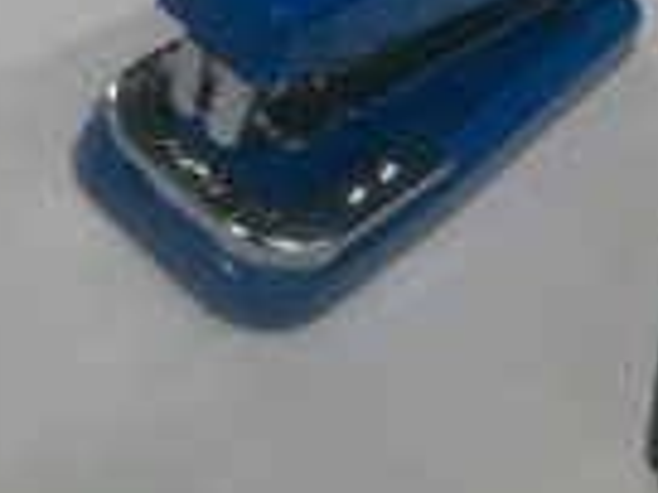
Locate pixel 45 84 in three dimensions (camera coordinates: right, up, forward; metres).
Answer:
(-0.058, 0.033, 0.207)

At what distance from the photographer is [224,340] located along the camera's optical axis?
0.587 ft

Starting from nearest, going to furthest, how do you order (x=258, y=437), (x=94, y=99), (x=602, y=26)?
1. (x=258, y=437)
2. (x=94, y=99)
3. (x=602, y=26)

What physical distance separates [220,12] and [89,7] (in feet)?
0.27

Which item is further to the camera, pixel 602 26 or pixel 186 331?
pixel 602 26

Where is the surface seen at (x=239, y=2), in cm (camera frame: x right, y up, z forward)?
(-1.3, 3.5, 15.0)

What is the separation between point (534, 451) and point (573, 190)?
6.4 centimetres

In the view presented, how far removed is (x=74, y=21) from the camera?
22.1 cm

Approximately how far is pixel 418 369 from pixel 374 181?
3.4 cm

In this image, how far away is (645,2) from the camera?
27.3cm

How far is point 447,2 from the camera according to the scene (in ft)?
0.61

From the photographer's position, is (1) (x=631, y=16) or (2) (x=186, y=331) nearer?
(2) (x=186, y=331)

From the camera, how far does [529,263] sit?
20.8cm

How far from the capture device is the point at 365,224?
7.19 inches

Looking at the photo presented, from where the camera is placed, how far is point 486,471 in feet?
0.58

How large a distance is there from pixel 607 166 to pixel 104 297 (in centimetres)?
11.2

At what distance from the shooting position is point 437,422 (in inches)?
7.08

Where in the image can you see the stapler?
(370,74)
